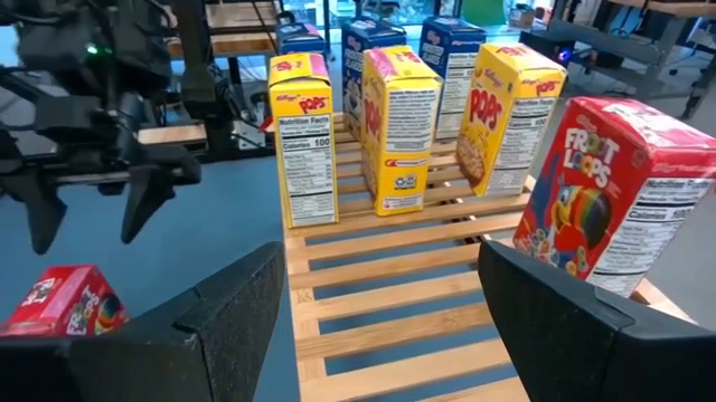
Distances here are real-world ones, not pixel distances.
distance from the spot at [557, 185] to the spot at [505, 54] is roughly 13 cm
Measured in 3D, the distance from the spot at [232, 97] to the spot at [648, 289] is 63 cm.
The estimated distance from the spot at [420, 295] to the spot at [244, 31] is 175 cm.
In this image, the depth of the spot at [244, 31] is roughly 168 cm.
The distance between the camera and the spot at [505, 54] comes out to 30 cm.
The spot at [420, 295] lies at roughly 25 cm from the camera.
